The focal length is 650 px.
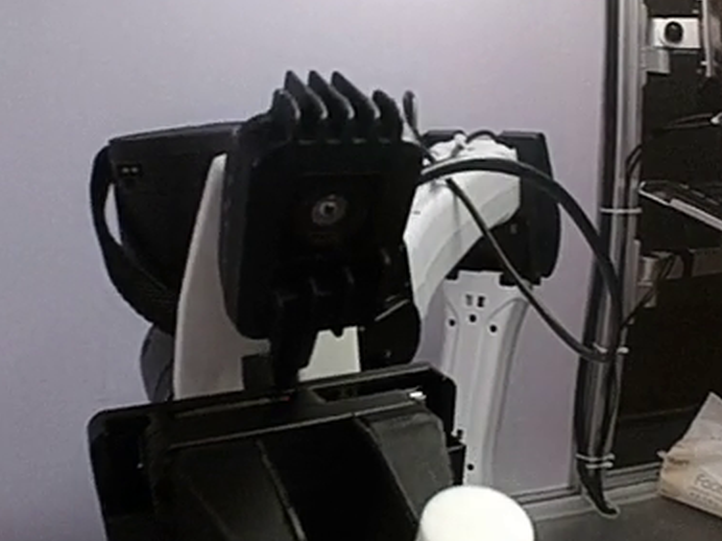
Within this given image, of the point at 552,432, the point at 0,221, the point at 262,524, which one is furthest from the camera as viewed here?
the point at 552,432

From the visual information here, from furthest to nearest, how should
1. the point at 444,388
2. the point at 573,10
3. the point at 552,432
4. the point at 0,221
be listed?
the point at 552,432 → the point at 573,10 → the point at 0,221 → the point at 444,388

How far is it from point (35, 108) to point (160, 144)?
1.601ft

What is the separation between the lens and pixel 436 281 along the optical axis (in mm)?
355

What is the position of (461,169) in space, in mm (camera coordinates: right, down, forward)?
(65, -65, 413)

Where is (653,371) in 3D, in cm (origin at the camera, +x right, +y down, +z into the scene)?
(36.4, 12.3, 74.4)

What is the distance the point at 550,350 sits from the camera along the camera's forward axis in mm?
733

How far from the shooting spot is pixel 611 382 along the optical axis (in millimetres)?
728

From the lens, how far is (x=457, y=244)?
0.382 meters

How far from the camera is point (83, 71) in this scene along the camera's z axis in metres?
0.592

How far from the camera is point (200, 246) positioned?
14.7 cm

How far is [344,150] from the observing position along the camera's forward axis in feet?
0.387

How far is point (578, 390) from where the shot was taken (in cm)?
74.7

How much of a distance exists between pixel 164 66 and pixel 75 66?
92 mm

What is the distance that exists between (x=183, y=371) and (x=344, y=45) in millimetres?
530

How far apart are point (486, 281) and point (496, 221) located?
0.059 meters

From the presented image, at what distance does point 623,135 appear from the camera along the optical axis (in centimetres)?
66.6

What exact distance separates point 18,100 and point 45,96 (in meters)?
0.030

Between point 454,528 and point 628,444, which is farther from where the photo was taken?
point 628,444

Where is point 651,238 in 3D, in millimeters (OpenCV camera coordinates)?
(335, -39, 698)

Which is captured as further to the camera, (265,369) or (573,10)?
(573,10)

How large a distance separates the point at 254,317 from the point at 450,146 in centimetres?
34.1

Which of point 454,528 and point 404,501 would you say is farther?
point 404,501
